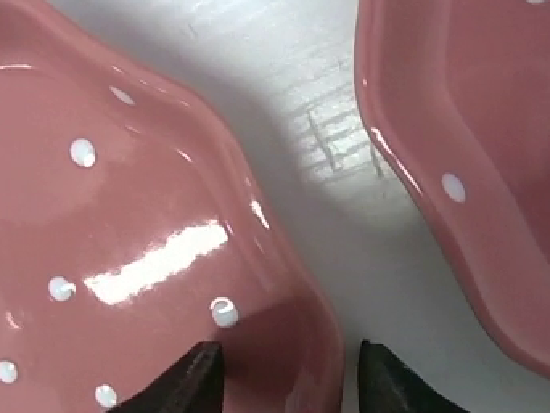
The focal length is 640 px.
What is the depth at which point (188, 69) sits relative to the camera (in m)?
0.149

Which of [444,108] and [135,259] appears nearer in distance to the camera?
[444,108]

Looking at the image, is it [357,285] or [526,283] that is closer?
[526,283]

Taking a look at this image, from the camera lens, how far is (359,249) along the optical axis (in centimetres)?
14.3

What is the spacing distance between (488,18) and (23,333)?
131 millimetres

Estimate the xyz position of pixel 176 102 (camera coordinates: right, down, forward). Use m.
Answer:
(-0.020, -0.021, 0.133)

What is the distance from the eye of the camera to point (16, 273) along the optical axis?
160 millimetres

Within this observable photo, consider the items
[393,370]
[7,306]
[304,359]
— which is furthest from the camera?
[7,306]

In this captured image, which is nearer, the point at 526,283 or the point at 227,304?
the point at 526,283

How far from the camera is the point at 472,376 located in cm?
14.0

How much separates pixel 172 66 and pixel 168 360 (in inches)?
2.73

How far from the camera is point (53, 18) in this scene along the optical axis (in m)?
0.137

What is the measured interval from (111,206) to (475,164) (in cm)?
8.2

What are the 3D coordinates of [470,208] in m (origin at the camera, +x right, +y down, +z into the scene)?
(0.037, 0.000, 0.119)

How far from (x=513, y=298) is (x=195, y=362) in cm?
6.4

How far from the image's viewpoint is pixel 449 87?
127mm

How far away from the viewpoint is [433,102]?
0.418 feet

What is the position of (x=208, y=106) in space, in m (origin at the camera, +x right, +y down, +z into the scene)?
(-0.013, -0.020, 0.131)

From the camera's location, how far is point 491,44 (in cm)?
12.0

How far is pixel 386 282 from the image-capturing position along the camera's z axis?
14.2cm

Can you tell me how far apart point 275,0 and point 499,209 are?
6.5cm

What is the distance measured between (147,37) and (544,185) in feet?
0.305

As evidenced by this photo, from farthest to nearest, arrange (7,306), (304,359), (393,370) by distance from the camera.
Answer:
(7,306) > (304,359) > (393,370)
